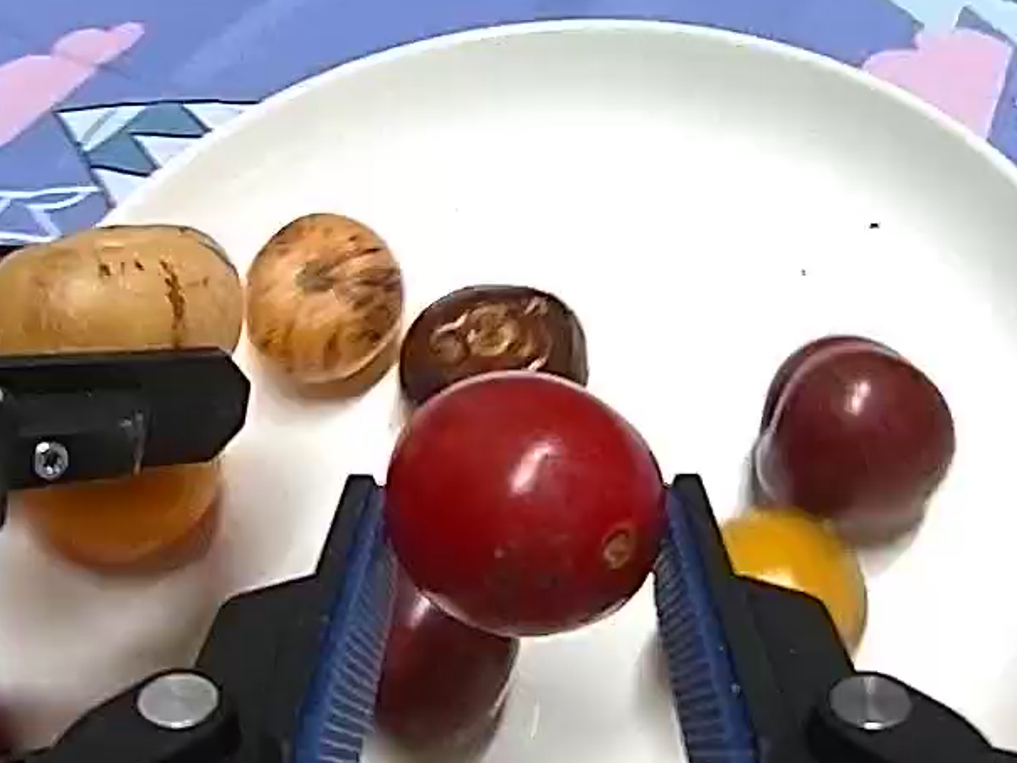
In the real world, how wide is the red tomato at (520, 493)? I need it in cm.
3.0 cm
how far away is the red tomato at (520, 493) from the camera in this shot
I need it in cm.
10.4 cm
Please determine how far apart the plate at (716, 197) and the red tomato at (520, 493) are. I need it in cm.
18.8 cm
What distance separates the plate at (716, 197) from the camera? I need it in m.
0.280 m
